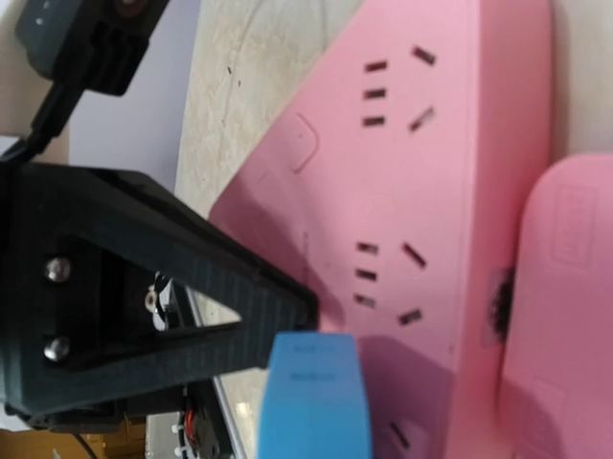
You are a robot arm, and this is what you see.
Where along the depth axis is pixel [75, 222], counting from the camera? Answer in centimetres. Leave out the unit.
11.1
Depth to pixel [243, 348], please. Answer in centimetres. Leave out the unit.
11.5
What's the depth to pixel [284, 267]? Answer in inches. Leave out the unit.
5.5
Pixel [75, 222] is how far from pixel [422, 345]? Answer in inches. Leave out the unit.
3.3
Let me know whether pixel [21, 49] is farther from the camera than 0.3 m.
No
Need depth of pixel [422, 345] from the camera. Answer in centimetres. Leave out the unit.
9.7
